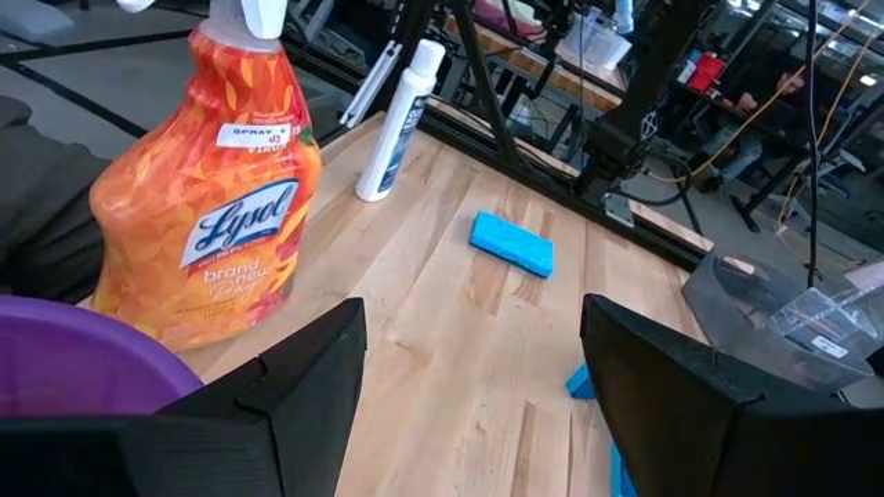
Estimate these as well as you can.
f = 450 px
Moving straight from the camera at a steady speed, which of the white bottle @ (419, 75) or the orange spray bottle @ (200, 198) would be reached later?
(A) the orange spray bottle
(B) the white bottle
B

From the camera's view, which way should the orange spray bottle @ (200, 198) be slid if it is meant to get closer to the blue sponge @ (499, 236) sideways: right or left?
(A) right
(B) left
A

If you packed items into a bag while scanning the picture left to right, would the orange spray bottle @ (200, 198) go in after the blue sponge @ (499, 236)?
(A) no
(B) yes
A

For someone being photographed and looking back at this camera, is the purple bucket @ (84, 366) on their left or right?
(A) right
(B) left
A

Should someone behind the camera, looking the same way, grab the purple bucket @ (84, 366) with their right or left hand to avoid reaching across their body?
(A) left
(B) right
A

